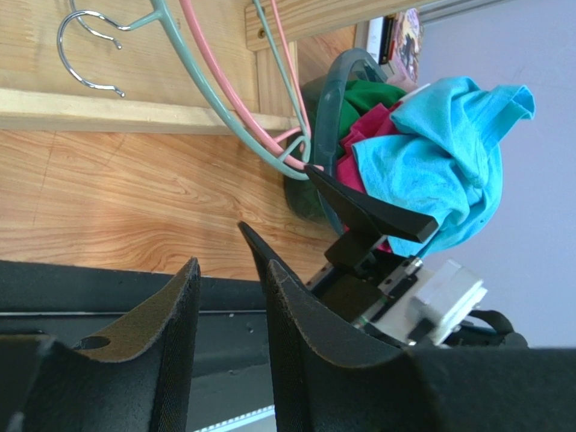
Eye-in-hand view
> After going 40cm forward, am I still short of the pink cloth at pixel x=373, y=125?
no
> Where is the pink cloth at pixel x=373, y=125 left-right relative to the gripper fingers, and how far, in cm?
right 16.6cm
